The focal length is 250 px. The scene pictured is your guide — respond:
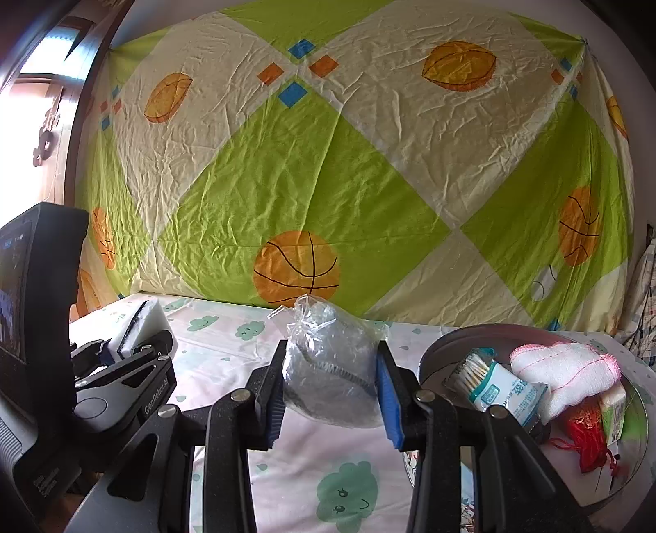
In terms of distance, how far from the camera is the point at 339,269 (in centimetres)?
39.6

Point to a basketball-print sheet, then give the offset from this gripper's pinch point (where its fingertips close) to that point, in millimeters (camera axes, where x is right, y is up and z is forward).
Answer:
(328,163), offset (-5, 210, 212)

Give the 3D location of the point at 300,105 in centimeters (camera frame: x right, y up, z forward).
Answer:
(-4.7, 27.4, 31.8)

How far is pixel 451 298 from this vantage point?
0.402 meters

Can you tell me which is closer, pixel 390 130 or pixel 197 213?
pixel 390 130

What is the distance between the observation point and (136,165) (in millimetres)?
386

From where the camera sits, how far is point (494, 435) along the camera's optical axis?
0.169ft

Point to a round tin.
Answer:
[451, 344]

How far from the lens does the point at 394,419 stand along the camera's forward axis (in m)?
0.072

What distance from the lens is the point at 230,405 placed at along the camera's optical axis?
6.9 cm

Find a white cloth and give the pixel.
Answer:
(565,369)

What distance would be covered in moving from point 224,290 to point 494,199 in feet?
1.636

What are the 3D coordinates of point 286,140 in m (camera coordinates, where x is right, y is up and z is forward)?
(-0.067, 0.217, 0.338)

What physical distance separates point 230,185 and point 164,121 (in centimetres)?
24.4

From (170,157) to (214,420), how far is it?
0.502 m

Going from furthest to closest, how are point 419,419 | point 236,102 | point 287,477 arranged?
point 236,102 → point 287,477 → point 419,419

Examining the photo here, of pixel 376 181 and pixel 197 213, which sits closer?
pixel 376 181

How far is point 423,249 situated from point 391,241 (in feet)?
0.172

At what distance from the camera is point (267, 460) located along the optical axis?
0.164m

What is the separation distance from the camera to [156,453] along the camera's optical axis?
44mm
